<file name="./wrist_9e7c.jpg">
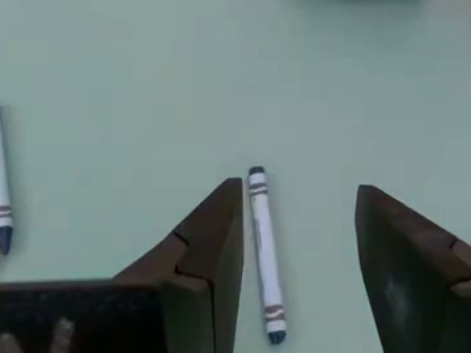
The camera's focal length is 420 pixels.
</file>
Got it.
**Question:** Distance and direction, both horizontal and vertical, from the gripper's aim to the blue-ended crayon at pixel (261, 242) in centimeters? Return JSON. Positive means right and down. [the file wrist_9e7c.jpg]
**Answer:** {"right_cm": -1.2, "down_cm": 5.9}

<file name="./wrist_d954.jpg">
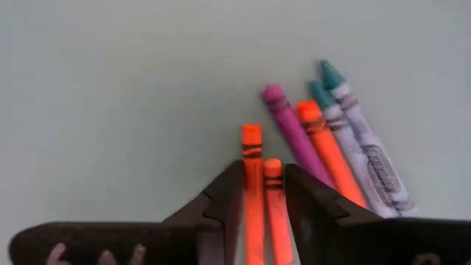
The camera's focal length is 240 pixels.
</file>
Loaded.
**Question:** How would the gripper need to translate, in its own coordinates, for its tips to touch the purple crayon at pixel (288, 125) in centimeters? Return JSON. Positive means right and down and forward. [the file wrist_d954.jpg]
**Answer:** {"right_cm": 1.0, "down_cm": -2.3, "forward_cm": 0.0}

